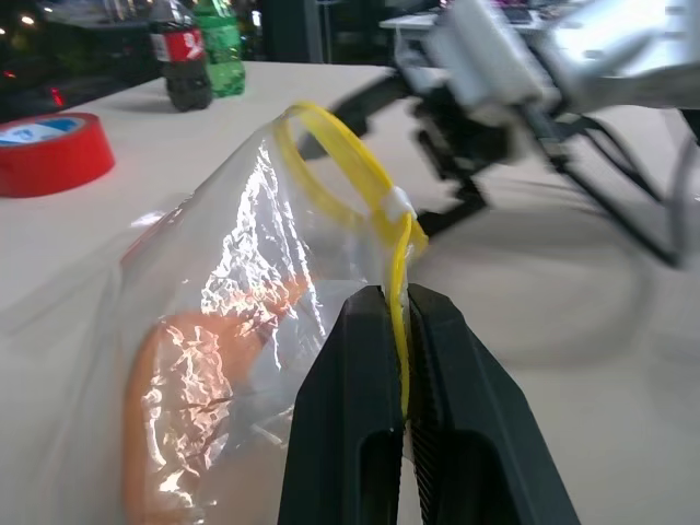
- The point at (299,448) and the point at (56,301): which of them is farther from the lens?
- The point at (56,301)
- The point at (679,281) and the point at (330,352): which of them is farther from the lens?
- The point at (679,281)
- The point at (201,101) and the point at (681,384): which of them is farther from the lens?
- The point at (201,101)
